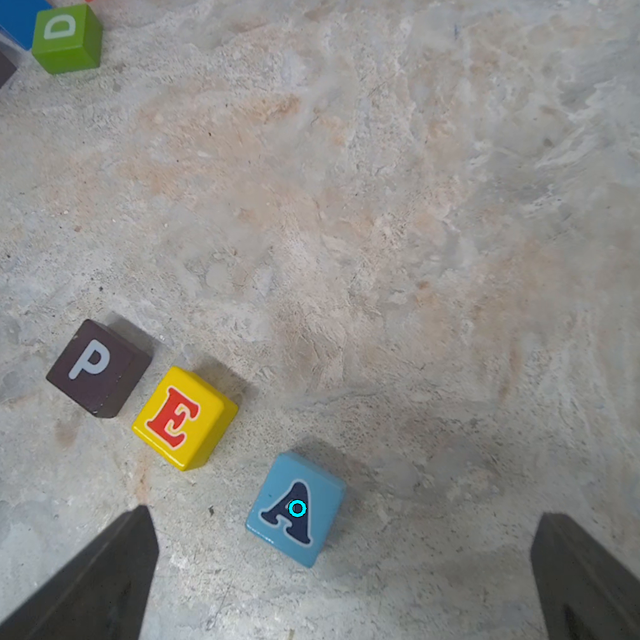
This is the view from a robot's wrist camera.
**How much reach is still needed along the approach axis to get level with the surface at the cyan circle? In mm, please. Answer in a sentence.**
Ignoring sideways offset, the surface at the cyan circle is ahead of the fingertips along the approach axis by 47mm.

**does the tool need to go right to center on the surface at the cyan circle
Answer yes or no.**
No.

